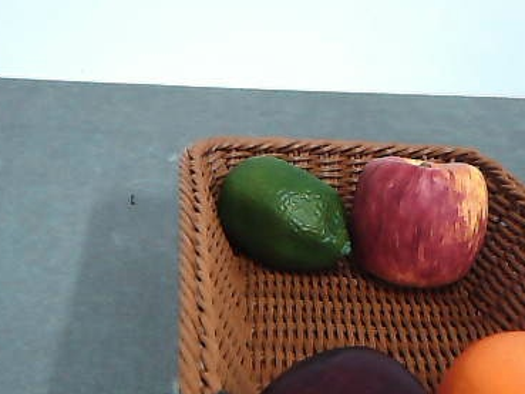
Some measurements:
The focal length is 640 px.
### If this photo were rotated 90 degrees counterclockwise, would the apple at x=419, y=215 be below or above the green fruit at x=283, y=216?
above

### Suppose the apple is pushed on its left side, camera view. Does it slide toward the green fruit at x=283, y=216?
no

